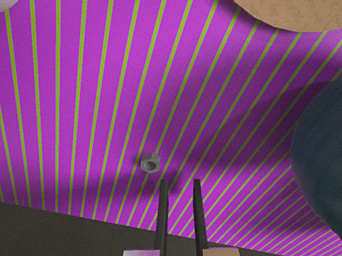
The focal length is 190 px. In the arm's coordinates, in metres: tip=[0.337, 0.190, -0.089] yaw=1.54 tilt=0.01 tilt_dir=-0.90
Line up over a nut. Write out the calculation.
Nut: pixel (150, 165)
Where the gripper would land: (180, 180)
Error right in the picture: about -0.016 m
Error up in the picture: about 0.015 m
Picture right, in the arm's axes = (cos(yaw), sin(yaw)) = (cos(1.54), sin(1.54)) = (0.031, 1.000)
Picture up, in the arm's axes = (-sin(yaw), cos(yaw)) = (-1.000, 0.031)
Move = error right * picture right + error up * picture up = -0.016 * (0.031, 1.000) + 0.015 * (-1.000, 0.031) = (-0.015, -0.016) m
New position = tip + move = (0.337, 0.190) + (-0.015, -0.016) = (0.322, 0.174) m
Length of the move = sqrt((-0.015)^2 + (-0.016)^2) = 0.022 m
Lined up to begin with (within 0.02 m)? 0.022 >= 0.02, so no
